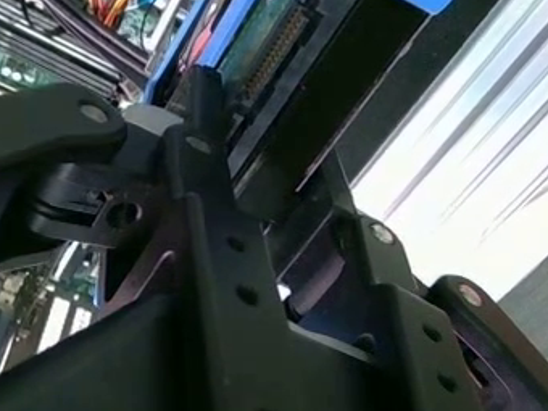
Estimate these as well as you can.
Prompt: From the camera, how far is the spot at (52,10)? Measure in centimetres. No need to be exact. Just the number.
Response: 32

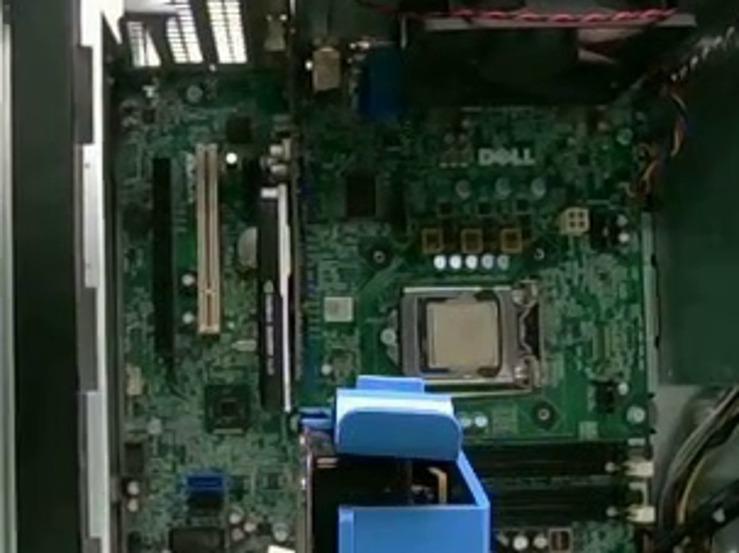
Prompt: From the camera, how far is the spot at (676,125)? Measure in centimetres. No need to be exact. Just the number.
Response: 44

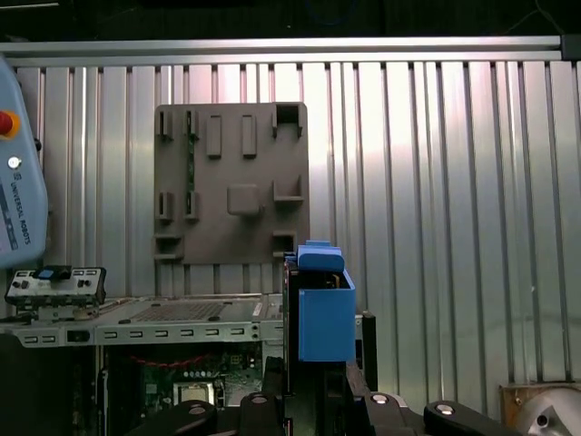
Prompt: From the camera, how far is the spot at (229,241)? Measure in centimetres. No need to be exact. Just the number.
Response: 48

